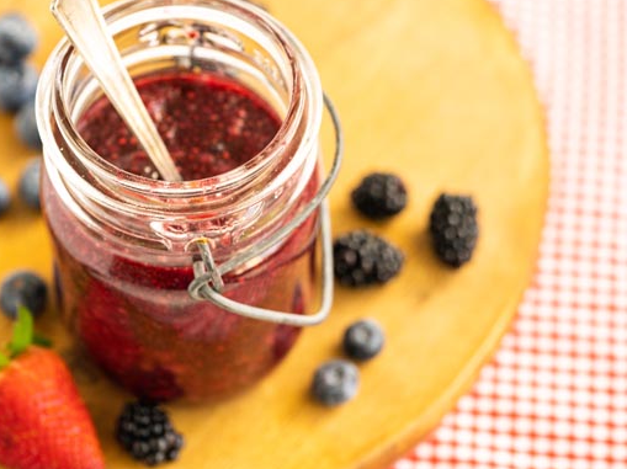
What's the range from the camera to the glass mason jar, in centimetres? A rough figure will do.
42 cm
Tell me how far into the scene the blackberry near (453, 228) sits, measured from the camera. Measure in centimetres. A rough figure will do.
51 cm
Estimate depth: the metal wire clasp. Measure in centimetres. A rough figure will do.
42 cm
Estimate the camera's range to the blueberry near (11, 86). Measure in centimetres. A rough figure will do.
54 cm
Given the spot at (373, 218) and the berry jam near (155, 289), return the one farther from the camera.
the spot at (373, 218)
Is distance camera to the spot at (386, 124) smaller than 30 cm? Return a boolean.
false
Guess how far the spot at (131, 106) is from the lens. Measure in centimetres. A rough figure will do.
43 cm
